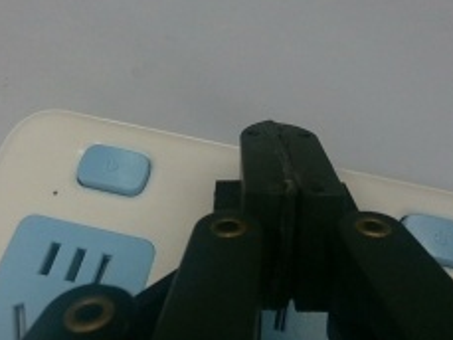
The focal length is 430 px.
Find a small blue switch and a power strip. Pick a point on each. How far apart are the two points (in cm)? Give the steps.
Small blue switch: pixel (113, 169), depth ≈ 11.1 cm
Power strip: pixel (50, 236), depth ≈ 10.3 cm
Gap in the image plane ≈ 2.0 cm
Depth gap = 11.1 - 10.3 = 0.8 cm
Distance = sqrt(gap in the image plane^2 + depth gap^2) = sqrt(2.0^2 + 0.8^2) = 2.2 cm
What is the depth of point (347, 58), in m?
0.18
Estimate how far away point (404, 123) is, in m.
0.16
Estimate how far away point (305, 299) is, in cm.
7.5
